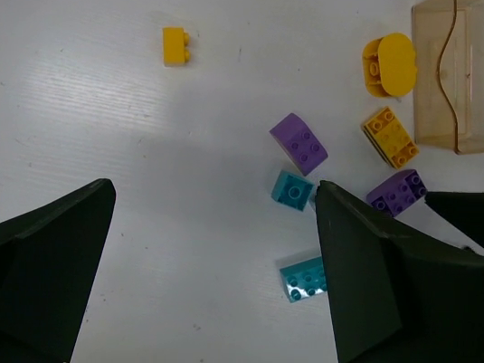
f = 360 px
To drag the square purple brick at (x=290, y=132) away from the studded yellow brick at (x=176, y=39), should I pull it leftward in the picture? Answer: no
To guide a person at the camera from the studded yellow brick at (x=176, y=39) to the square purple brick at (x=290, y=132), do I say go right or left? Answer: right
If the screen darkens row by row starting at the bottom, which of the square purple brick at (x=290, y=132) or the small teal cube at (x=292, y=190) goes dark first? Answer: the small teal cube
Judging by the camera image, is 'the gripper is not to the left of the small teal cube at (x=292, y=190)' true or false? Answer: false
Scanning the photo bottom row first and moving up, which gets encountered later, the studded yellow brick at (x=176, y=39) or the small teal cube at (x=292, y=190)? Answer: the studded yellow brick
